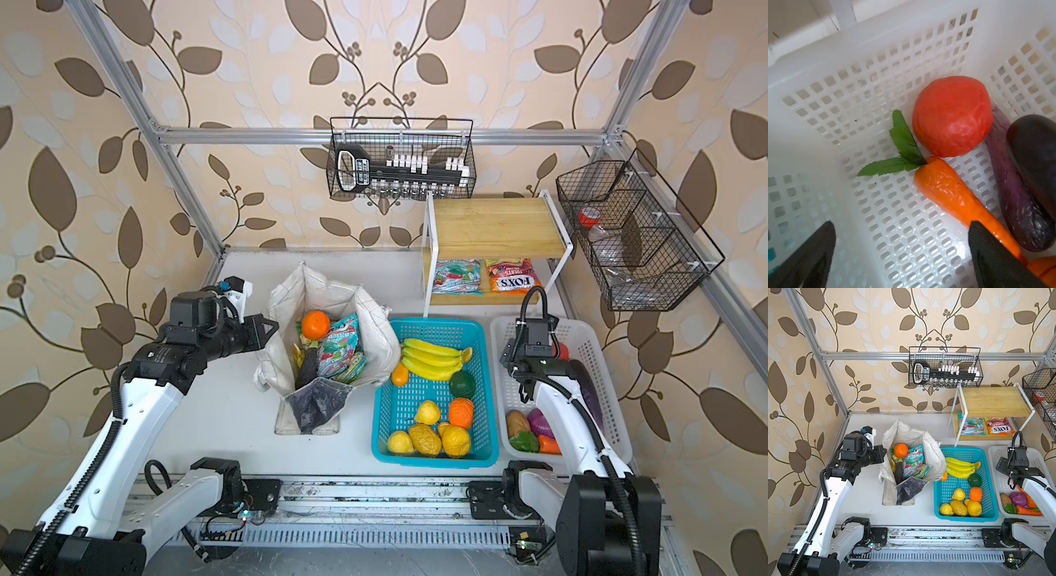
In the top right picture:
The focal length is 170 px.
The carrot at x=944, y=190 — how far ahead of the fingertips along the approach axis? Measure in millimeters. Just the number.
55
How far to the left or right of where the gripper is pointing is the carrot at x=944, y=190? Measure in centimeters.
right: 4.0
